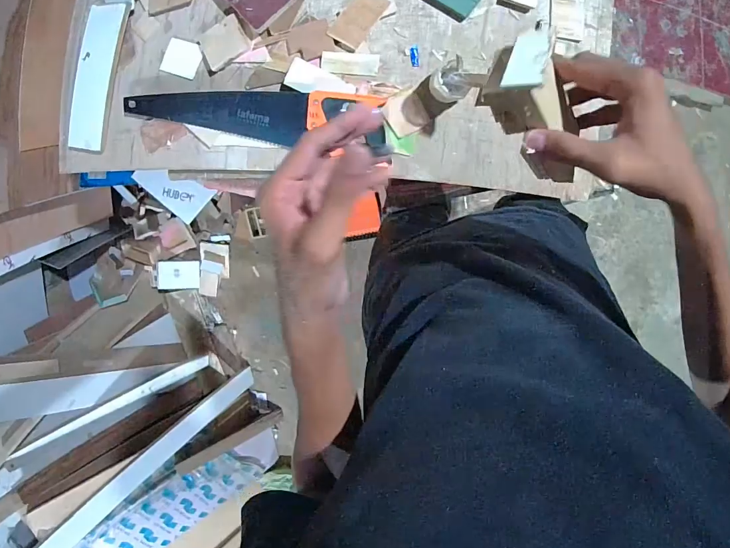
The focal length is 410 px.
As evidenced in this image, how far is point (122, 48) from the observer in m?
0.64

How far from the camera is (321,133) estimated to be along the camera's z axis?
0.867ft

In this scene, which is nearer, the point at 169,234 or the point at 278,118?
the point at 278,118

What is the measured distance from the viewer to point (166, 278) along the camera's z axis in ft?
4.95

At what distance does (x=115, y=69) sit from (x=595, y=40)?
0.92 m

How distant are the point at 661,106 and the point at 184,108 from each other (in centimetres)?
73.8

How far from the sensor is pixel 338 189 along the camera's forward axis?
0.23 m

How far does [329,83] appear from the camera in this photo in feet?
2.05

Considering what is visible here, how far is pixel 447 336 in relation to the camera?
334mm

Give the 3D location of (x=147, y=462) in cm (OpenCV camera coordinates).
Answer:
(-83.4, 67.6, 124.5)

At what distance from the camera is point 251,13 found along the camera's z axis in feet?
1.86

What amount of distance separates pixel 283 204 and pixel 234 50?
515 mm

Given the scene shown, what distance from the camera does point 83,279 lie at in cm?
136.1

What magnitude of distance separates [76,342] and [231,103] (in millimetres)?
1094

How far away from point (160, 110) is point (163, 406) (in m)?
1.25

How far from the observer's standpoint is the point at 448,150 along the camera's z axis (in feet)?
2.20

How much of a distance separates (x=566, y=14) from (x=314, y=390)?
717 mm

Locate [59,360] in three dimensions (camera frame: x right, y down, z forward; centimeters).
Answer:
(-106.9, 28.0, 109.2)

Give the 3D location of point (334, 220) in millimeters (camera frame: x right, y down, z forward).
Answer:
(-18, -30, 230)
